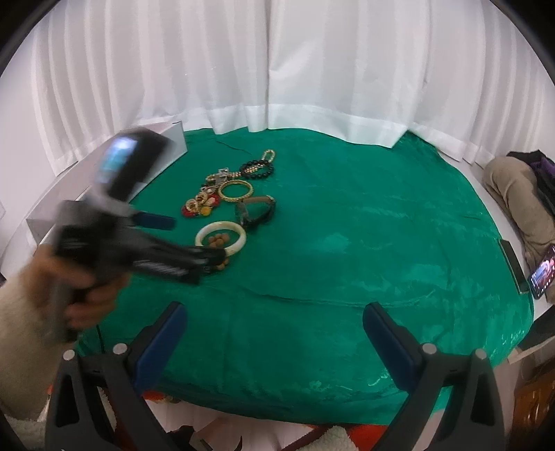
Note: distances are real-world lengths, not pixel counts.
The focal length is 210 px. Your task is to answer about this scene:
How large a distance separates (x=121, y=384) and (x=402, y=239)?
0.389m

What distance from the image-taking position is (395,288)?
10.23 inches

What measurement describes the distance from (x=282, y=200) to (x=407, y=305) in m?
0.279

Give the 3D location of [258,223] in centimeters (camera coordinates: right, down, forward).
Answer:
(-2.6, -2.6, 34.8)

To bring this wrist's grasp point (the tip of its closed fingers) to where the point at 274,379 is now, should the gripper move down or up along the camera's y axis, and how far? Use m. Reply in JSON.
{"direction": "down", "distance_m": 0.115}

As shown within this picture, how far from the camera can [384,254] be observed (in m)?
0.301

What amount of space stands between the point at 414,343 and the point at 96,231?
189mm

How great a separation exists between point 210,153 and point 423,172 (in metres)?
0.608

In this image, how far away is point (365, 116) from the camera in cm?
52.0

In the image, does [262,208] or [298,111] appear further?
[298,111]

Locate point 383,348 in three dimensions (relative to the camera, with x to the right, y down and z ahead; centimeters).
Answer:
(5.0, 5.0, 7.9)

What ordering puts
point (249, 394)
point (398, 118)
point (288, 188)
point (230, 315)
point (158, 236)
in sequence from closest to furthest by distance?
point (249, 394) < point (230, 315) < point (158, 236) < point (288, 188) < point (398, 118)

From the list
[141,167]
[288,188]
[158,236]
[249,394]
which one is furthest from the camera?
[288,188]

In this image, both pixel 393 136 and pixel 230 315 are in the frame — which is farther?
pixel 393 136

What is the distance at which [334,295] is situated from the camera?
0.857 feet

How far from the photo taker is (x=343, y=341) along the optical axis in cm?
22.1

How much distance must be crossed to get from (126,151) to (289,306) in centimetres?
24.1

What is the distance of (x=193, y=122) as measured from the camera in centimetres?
65.8

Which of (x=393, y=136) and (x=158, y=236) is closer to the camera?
(x=158, y=236)

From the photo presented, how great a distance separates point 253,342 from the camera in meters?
0.225

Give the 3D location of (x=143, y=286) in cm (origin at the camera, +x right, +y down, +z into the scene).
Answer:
(-19.5, 7.0, 26.8)

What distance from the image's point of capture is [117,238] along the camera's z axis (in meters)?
0.119

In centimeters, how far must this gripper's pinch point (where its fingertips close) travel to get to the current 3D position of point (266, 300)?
13.7

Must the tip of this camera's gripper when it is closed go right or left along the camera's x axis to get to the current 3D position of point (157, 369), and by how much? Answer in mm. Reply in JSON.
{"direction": "left", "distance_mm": 50}

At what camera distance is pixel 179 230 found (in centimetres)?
34.8

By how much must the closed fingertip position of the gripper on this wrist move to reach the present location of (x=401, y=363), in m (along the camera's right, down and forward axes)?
(0.049, 0.012, -0.067)

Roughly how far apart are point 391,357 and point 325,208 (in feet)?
1.062
